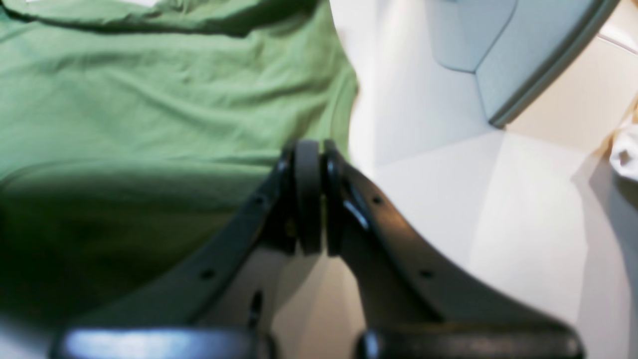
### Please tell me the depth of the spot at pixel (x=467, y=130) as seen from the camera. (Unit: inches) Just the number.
13.6

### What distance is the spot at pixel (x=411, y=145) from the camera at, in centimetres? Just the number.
32.0

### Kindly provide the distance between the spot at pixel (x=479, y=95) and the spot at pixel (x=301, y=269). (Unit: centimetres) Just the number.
34.4

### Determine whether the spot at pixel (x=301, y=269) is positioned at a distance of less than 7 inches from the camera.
no

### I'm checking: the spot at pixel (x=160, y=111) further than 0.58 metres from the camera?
no

